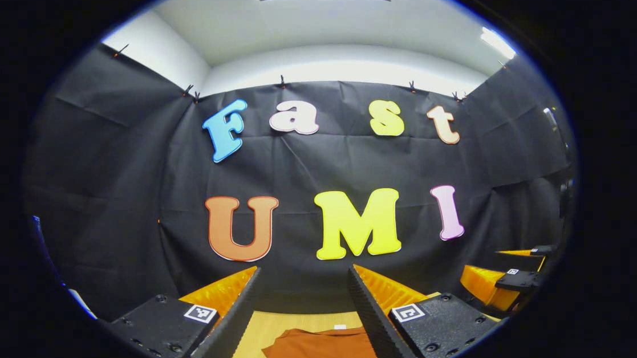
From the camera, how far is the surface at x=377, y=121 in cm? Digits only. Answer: 36.4
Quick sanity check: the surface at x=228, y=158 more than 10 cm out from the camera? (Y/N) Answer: Y.
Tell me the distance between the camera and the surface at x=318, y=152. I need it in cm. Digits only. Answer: 33.8
